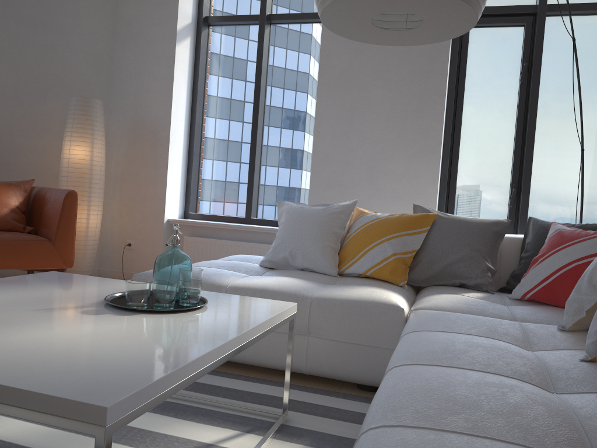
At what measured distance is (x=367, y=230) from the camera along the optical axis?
2.87 metres

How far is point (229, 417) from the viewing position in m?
1.88

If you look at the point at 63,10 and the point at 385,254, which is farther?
the point at 63,10

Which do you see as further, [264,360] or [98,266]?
[98,266]

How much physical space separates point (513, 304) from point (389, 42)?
4.41ft

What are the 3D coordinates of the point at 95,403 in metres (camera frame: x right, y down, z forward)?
(-0.34, 0.30, 0.86)

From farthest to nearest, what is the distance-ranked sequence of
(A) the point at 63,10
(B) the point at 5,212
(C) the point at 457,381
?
(A) the point at 63,10 > (B) the point at 5,212 > (C) the point at 457,381

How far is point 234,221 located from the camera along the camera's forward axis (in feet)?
15.5

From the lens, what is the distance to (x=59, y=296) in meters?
1.70

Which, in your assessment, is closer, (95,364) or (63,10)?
(95,364)

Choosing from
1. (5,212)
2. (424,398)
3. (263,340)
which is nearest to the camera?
(424,398)

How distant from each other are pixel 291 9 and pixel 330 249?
276 cm

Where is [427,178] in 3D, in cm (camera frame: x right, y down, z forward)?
(97, -34, 391)

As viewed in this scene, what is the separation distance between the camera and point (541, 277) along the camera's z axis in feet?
7.80

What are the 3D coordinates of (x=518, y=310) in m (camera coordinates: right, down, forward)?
(0.94, 0.37, 2.20)

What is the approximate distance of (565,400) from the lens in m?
1.16

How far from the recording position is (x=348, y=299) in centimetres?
226

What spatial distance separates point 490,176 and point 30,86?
12.9 feet

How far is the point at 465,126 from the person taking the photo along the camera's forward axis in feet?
14.0

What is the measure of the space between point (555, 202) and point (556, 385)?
3.18m

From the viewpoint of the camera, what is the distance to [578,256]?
2279 millimetres

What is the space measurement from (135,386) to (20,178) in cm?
409

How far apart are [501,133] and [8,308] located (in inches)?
149
